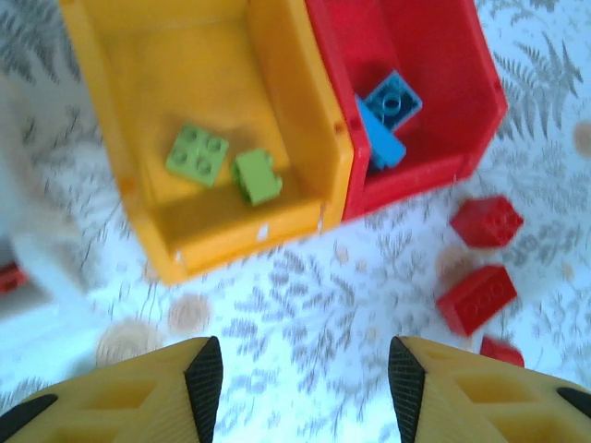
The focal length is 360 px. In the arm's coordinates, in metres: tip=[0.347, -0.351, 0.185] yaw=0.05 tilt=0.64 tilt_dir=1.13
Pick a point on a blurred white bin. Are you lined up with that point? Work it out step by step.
Blurred white bin: pixel (37, 249)
Spot straight below the gripper: (225, 295)
Offset right in the image ≈ -0.090 m
Offset up in the image ≈ 0.031 m
Image right, in the arm's axes = (cos(yaw), sin(yaw)) = (cos(0.05), sin(0.05)) = (0.999, 0.050)
Image up, in the arm's axes = (-sin(yaw), cos(yaw)) = (-0.050, 0.999)
Move = offset right × image right + offset up × image up = -0.090 × (0.999, 0.050) + 0.031 × (-0.050, 0.999) = (-0.091, 0.026) m
Target = tip + move = (0.347, -0.351) + (-0.091, 0.026) = (0.256, -0.325) m
Length of the move = √((-0.091)² + 0.026²) = 0.095 m
Lined up (within 0.02 m)? 0.095 ≥ 0.02, so no
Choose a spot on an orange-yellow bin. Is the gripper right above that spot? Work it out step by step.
Orange-yellow bin: pixel (305, 120)
Spot straight below the gripper: (225, 295)
Offset right in the image ≈ 0.042 m
Offset up in the image ≈ 0.110 m
Image right, in the arm's axes = (cos(yaw), sin(yaw)) = (cos(0.05), sin(0.05)) = (0.999, 0.050)
Image up, in the arm's axes = (-sin(yaw), cos(yaw)) = (-0.050, 0.999)
Move = offset right × image right + offset up × image up = 0.042 × (0.999, 0.050) + 0.110 × (-0.050, 0.999) = (0.036, 0.112) m
Target = tip + move = (0.347, -0.351) + (0.036, 0.112) = (0.383, -0.239) m
Length of the move = √(0.036² + 0.112²) = 0.118 m
Lined up (within 0.02 m)? 0.118 ≥ 0.02, so no
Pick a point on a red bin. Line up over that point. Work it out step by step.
Red bin: pixel (480, 74)
Spot straight below the gripper: (225, 295)
Offset right in the image ≈ 0.161 m
Offset up in the image ≈ 0.148 m
Image right, in the arm's axes = (cos(yaw), sin(yaw)) = (cos(0.05), sin(0.05)) = (0.999, 0.050)
Image up, in the arm's axes = (-sin(yaw), cos(yaw)) = (-0.050, 0.999)
Move = offset right × image right + offset up × image up = 0.161 × (0.999, 0.050) + 0.148 × (-0.050, 0.999) = (0.153, 0.156) m
Target = tip + move = (0.347, -0.351) + (0.153, 0.156) = (0.500, -0.195) m
Length of the move = √(0.153² + 0.156²) = 0.219 m
Lined up to begin with (within 0.02 m)? 0.219 ≥ 0.02, so no
